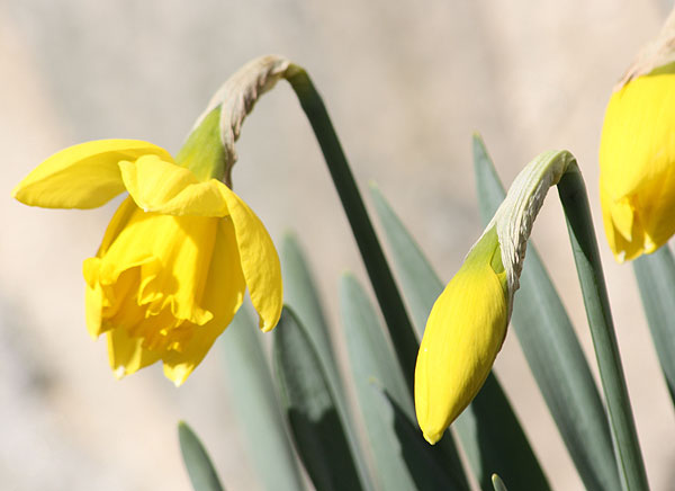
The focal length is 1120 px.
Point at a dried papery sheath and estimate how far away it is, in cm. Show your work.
Position in the image: (525, 210)
Edges: (510, 311), (549, 151)
Apparent span = sqrt((549 - 510)**2 + (311 - 151)**2) = 165 px
Actual span ~ 3.6 cm
Distance from the camera = focal length * actual span / apparent span = 1120 * 3.6 / 165 = 24.4 cm
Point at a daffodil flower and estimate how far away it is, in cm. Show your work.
Position in the image: (478, 303)
Edges: (422, 431), (548, 152)
Apparent span = sqrt((548 - 422)**2 + (431 - 152)**2) = 306 px
Actual span ~ 6.4 cm
Distance from the camera = focal length * actual span / apparent span = 1120 * 6.4 / 306 = 23.4 cm
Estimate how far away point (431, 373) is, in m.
0.231
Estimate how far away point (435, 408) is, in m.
0.230
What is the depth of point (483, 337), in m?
0.232
